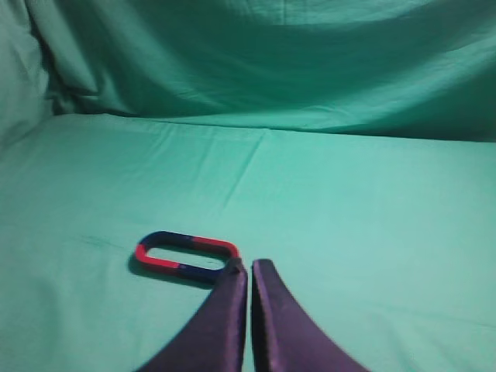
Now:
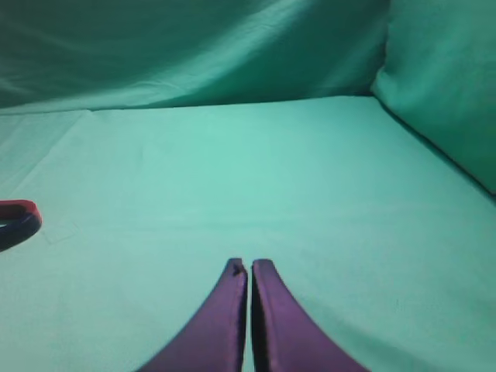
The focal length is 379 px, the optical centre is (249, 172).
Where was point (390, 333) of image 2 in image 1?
out of view
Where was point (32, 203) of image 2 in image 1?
[235, 247]
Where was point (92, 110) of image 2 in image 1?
[272, 129]
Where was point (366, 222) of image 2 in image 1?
out of view
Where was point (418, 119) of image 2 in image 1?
out of view
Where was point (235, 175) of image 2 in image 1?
[407, 246]
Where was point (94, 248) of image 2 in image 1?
hidden
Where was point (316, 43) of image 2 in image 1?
out of view
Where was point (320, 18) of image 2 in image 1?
out of view
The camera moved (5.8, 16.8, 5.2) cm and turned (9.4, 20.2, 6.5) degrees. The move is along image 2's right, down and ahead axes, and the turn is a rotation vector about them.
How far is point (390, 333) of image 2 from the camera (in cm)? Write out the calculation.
Same point in image 1: out of view, so can't triangulate
Depth ≈ 27.4 cm
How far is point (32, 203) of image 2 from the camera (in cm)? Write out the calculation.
Same point in image 1: (235, 247)
Lens distortion: small
With the camera's turn undone = (235, 247) rotated by (-9.4, -20.2, -6.5) degrees = (103, 333)
Disparity in y = 333 - 203 = 130 px
Pixels from centre = 333 - 172 = 161 px
Depth = (focal length * move down - pixels from centre * move ahead) / disparity = (379 * 16.8 - 161 * 5.2) / 130 = (6367.2 - 837.2) / 130 = 5530 / 130 = 42.5 cm
